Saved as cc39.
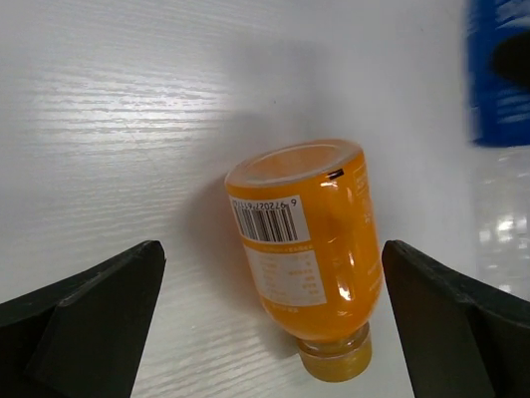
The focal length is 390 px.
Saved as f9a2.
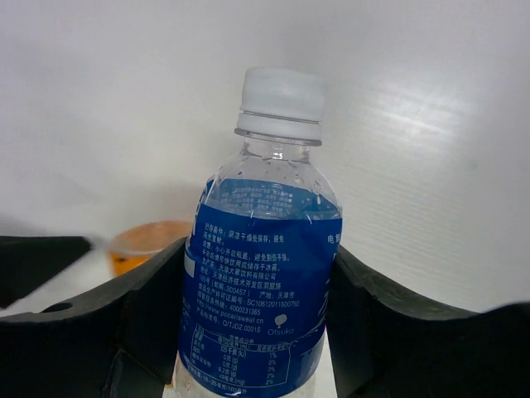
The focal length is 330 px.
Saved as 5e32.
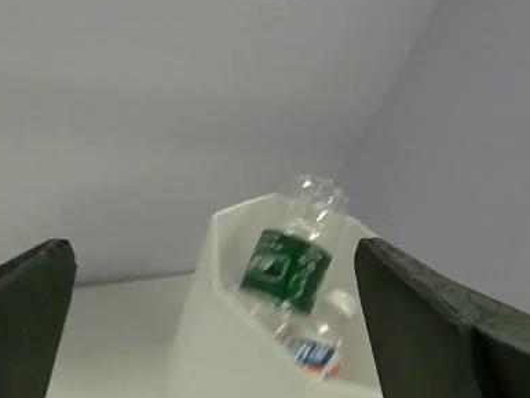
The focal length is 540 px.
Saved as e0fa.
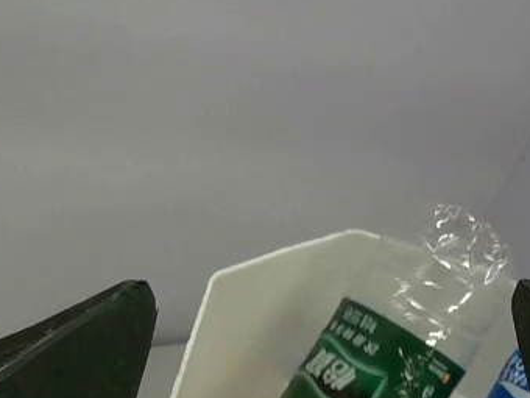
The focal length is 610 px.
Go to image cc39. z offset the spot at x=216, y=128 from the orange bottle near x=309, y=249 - 2.0 inches
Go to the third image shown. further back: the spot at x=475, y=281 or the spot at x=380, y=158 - the spot at x=380, y=158
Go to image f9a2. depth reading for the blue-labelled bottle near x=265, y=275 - 3.9 inches
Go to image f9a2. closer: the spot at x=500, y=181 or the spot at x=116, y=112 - the spot at x=500, y=181
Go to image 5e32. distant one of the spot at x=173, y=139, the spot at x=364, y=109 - the spot at x=364, y=109
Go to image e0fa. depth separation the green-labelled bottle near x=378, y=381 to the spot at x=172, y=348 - 14.0 inches
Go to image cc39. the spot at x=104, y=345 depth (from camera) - 4.1 inches
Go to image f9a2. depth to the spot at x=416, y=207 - 8.6 inches
